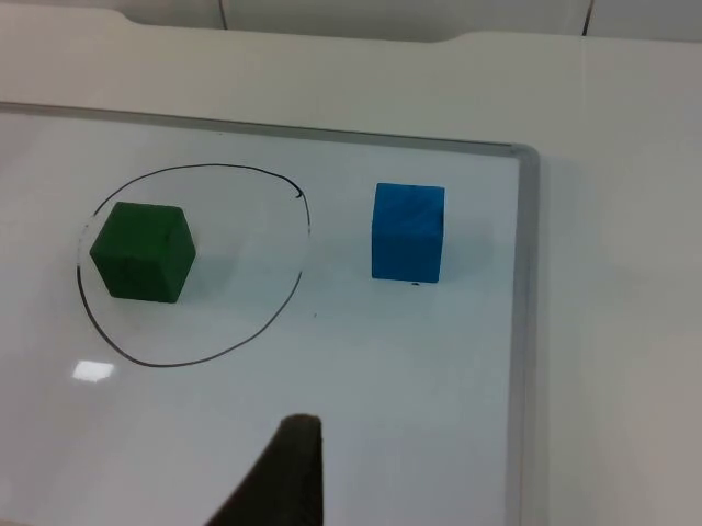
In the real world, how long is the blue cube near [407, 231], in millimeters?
Estimated 69 mm.
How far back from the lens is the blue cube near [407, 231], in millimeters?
About 444 mm from the camera.
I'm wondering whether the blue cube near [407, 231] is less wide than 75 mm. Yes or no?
Yes
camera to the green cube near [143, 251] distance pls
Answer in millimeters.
Estimated at 442 mm.
